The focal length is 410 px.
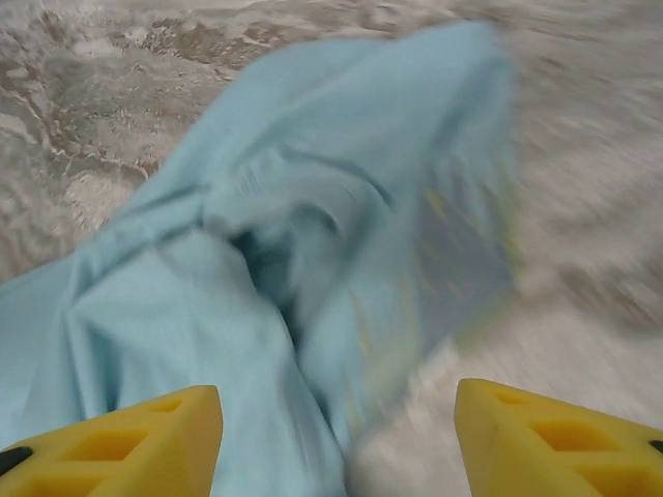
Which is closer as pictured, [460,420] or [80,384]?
[460,420]

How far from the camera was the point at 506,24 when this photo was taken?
0.777ft

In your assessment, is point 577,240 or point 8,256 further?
point 8,256

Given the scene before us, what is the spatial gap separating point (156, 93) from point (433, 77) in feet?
0.60

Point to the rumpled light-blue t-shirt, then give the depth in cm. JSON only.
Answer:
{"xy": [311, 207], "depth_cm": 18.4}

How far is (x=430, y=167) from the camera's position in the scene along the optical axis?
7.33 inches

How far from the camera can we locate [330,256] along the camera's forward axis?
0.19 m

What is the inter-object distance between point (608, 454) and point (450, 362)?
156 mm

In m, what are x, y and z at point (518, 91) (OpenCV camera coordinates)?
(0.106, -0.090, 0.229)

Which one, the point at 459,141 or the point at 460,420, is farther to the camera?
the point at 459,141

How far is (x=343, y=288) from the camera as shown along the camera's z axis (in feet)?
0.63

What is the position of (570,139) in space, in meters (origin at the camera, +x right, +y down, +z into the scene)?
(0.131, -0.060, 0.221)

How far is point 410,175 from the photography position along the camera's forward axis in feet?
0.61

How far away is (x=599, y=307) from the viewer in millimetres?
205

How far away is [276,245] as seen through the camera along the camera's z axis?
20.0 centimetres

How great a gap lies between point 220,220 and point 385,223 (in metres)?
0.08

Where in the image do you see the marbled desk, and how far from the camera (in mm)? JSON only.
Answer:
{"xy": [93, 93], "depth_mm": 274}

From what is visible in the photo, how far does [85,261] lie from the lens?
211mm

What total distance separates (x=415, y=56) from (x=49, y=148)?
9.75 inches
